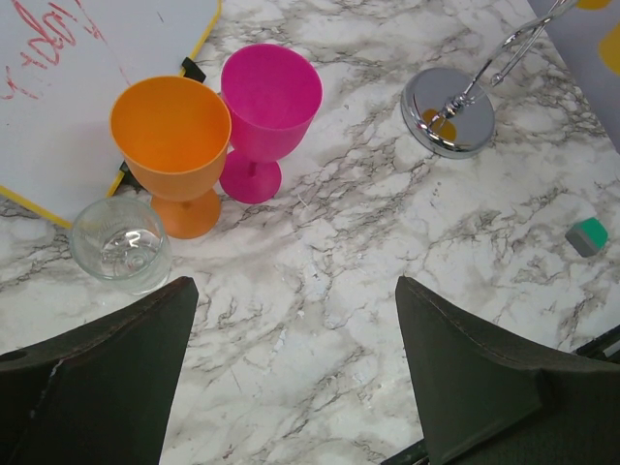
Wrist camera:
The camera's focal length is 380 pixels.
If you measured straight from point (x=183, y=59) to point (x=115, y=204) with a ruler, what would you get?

They're about 23.2 cm apart.

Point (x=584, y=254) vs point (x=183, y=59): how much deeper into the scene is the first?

It's 10.3 cm deeper.

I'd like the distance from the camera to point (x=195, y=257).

Close to 41.4 cm.

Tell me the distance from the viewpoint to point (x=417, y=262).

Around 48.2 cm.

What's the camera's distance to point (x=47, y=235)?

About 38.3 cm from the camera.

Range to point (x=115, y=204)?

30.6 cm from the camera.

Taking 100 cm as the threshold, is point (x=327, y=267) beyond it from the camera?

nope

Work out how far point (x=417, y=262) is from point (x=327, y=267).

I'd say 11.9 cm.

